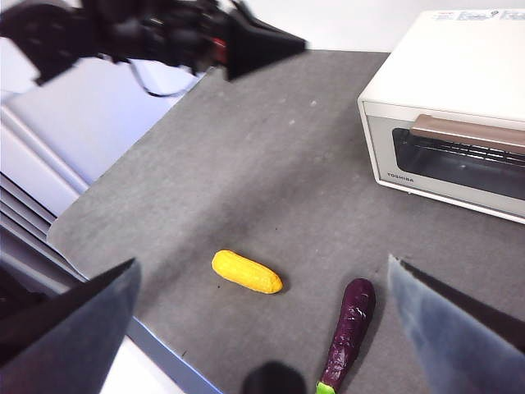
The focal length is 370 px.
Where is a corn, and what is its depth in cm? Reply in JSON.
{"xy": [246, 272], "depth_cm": 57.2}
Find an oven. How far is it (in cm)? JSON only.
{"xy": [447, 107], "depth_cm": 41.7}
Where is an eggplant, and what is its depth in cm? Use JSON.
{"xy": [350, 324], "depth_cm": 46.8}
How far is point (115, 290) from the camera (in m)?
0.10
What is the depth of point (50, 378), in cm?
8.1
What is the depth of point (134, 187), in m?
0.88
